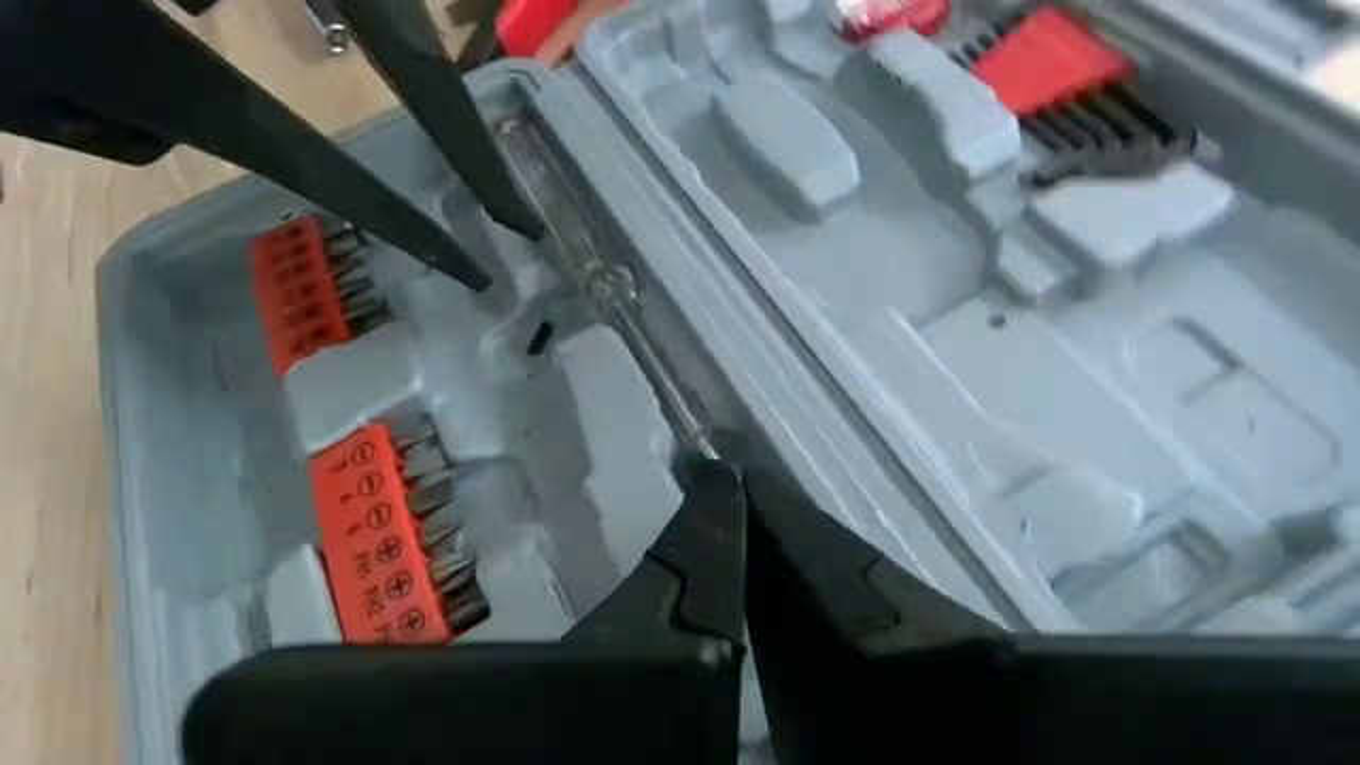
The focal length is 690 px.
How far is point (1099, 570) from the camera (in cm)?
11.8
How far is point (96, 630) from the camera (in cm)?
14.8
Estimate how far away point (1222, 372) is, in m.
0.143
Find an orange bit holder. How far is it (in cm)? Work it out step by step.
Pixel: (389, 613)
Edges: (327, 557), (418, 529)
Size in pixels = sqrt((418 - 327)^2 + (557 - 529)^2) = 95 px
Physical size ≈ 1.8 cm
Distance = focal length * physical size / size in pixels = 690 * 1.8 / 95 = 13.1 cm
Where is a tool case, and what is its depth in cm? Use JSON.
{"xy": [1016, 336], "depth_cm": 15.1}
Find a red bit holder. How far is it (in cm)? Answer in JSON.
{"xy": [1050, 62], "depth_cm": 17.3}
